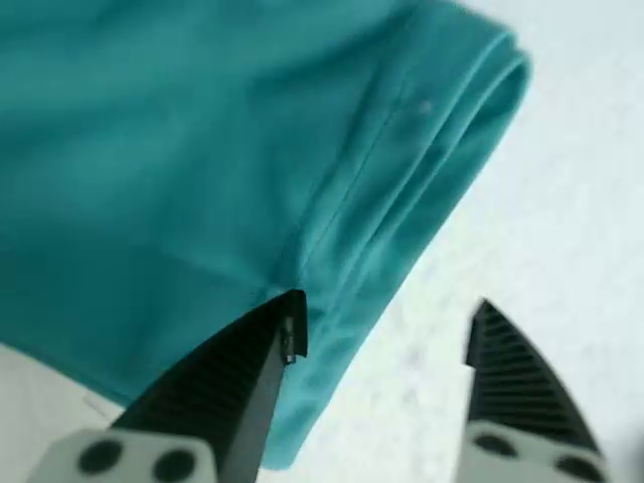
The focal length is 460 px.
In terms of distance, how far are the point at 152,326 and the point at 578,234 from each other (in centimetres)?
14.9

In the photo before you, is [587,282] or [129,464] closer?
[129,464]

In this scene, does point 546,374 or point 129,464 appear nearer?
point 129,464

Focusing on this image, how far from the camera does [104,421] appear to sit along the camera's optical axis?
0.183 metres

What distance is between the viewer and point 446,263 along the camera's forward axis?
16.4cm

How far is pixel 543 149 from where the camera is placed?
0.503ft

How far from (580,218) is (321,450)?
133 millimetres

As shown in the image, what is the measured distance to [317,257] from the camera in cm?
14.8

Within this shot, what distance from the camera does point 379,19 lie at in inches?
5.27

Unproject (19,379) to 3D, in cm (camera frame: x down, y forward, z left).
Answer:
(5.6, 17.7, 11.5)

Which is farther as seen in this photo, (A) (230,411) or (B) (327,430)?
(B) (327,430)

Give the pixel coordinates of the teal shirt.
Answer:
(202,151)

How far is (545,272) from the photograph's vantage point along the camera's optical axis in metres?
0.166

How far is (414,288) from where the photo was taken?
0.167 m

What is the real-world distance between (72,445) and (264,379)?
0.039 metres

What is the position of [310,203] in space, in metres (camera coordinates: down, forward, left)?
(-0.010, 0.146, 0.002)

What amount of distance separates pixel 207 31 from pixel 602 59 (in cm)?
12.3

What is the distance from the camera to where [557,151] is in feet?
0.503
